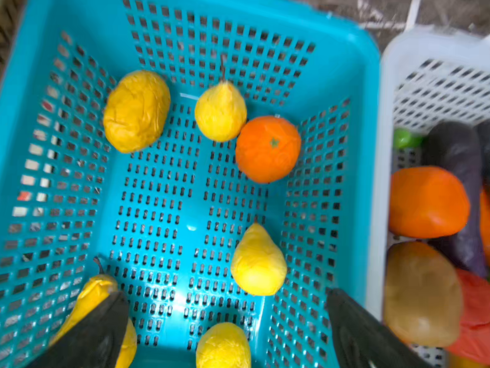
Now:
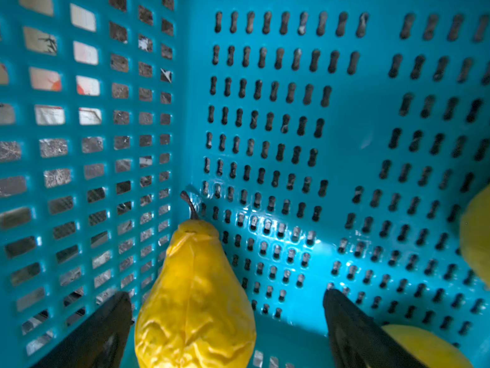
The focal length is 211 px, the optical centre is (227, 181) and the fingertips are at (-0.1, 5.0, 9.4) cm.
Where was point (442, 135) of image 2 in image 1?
[225, 224]
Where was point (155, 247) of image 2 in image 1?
[67, 297]
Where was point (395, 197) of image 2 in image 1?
[212, 253]
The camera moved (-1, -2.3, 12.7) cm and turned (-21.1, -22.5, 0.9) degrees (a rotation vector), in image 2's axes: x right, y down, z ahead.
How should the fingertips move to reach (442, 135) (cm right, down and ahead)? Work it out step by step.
Match in image 1: (225, 224)
Lens distortion: small
Without the rotation = (225, 224) rotated by (21.1, 22.5, -0.9) degrees = (313, 144)
Parallax in x = 313 − 442 = -129 px
Pixels from centre = 313 − 227 = 86 px
Depth = (focal length × move right − pixels from centre × move ahead) / parallax = (211 × (-1) − 86 × 12.7) / (-129) = (-211 − 1092.2) / (-129) = -1303.2 / (-129) = 10.1 cm
Right of the camera = (x − centre x) × depth / focal length = (442 − 227) × 10.1 / 211 = 10.3 cm
Down from the camera = (y − centre y) × depth / focal length = (135 − 181) × 10.1 / 211 = -2.2 cm
From the fingertips = (right, down, depth) − fingertips = (10.3, -2.2, 10.1) − (-0.1, 5.0, 9.4) = (10.4, -7.2, 0.7) cm
Between the fingers? no
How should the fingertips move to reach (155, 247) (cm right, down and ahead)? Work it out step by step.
Match in image 1: (67, 297)
Lens distortion: small, but non-square pixels can throw off triangulation
Depth by eye ≈ 13.4 cm
Right of the camera ≈ -4.6 cm
Down from the camera ≈ 3.9 cm
From the fingertips = (right, down, depth) − fingertips = (-4.6, 3.9, 13.4) − (-0.1, 5.0, 9.4) = (-4.5, -1.1, 4.0) cm
Between the fingers? no
